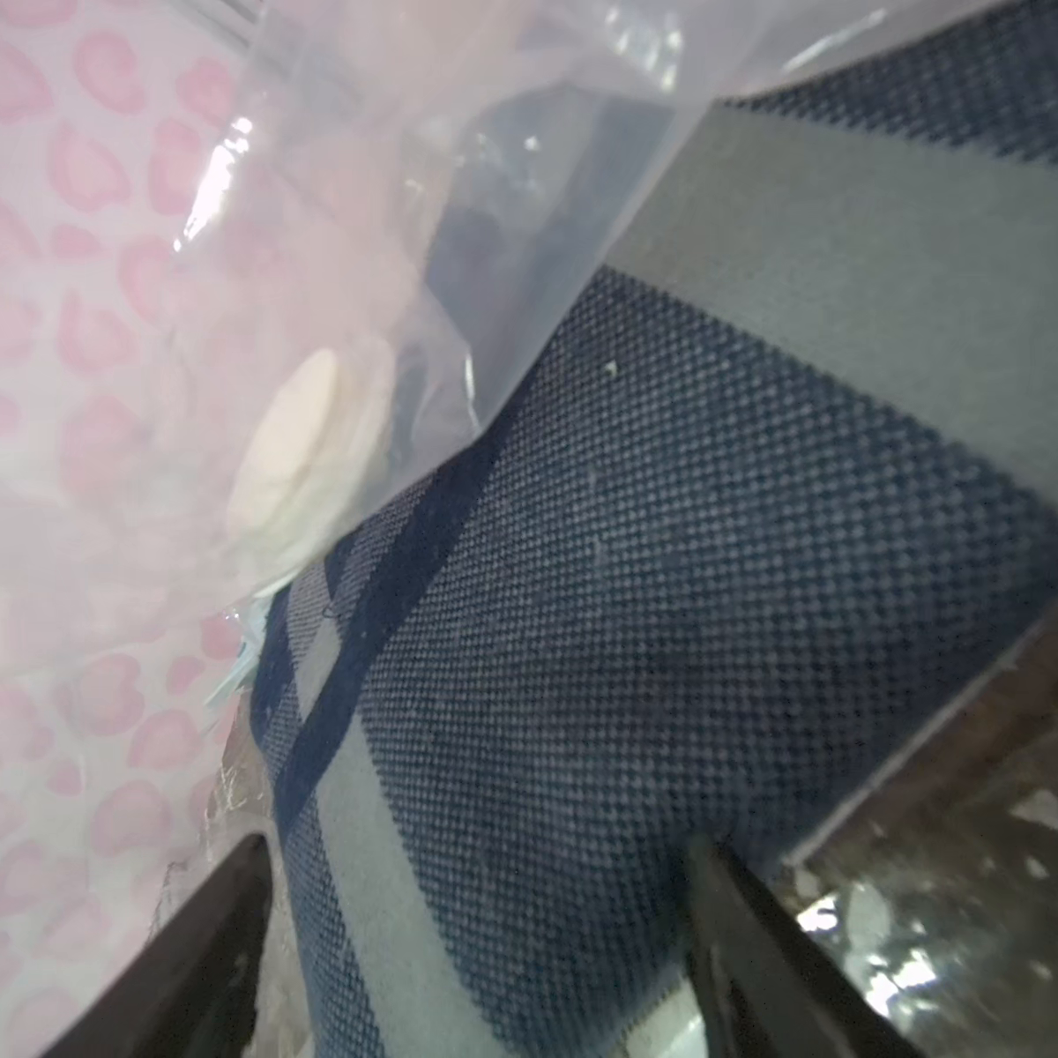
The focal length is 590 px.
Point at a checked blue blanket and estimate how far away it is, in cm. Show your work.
Pixel: (686, 550)
Edge pixels: (586, 287), (971, 682)
Size in the image = sqrt((971 - 586)^2 + (682 - 287)^2) = 552 px
Real size: about 8.8 cm
Distance from the camera = focal length * real size / size in the image = 590 * 8.8 / 552 = 9.4 cm
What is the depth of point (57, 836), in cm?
54.7
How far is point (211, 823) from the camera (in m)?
0.525
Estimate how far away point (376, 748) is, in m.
0.145
